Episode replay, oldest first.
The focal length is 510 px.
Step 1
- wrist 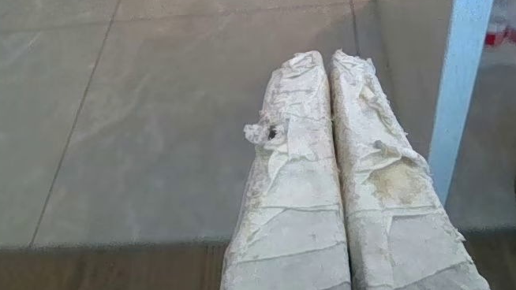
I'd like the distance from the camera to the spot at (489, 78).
Roughly 1.022 m.
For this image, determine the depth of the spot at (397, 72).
Roughly 0.947 m.
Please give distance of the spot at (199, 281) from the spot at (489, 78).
Roughly 0.695 m.
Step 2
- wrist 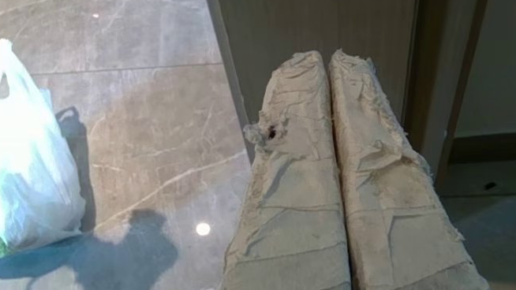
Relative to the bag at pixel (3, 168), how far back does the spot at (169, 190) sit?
Roughly 0.167 m.
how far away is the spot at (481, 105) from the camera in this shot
Roughly 0.794 m.
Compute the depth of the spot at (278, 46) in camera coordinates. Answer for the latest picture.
Roughly 0.498 m.
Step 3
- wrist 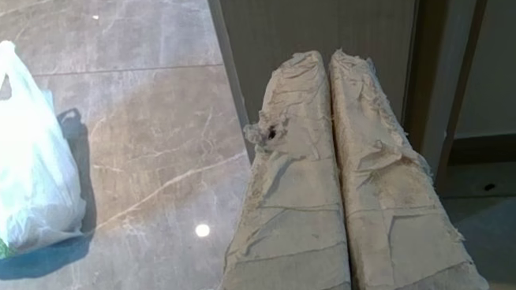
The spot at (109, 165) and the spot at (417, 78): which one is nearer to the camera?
The spot at (417, 78).
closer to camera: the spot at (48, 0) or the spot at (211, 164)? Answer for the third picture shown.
The spot at (211, 164).
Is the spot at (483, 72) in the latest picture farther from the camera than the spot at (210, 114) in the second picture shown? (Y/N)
N.
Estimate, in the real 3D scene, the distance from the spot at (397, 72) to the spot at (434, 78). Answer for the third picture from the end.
Roughly 0.329 m.
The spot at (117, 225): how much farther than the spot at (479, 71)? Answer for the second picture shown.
Roughly 0.208 m.
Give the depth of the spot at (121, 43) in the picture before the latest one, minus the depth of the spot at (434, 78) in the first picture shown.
0.599 m.
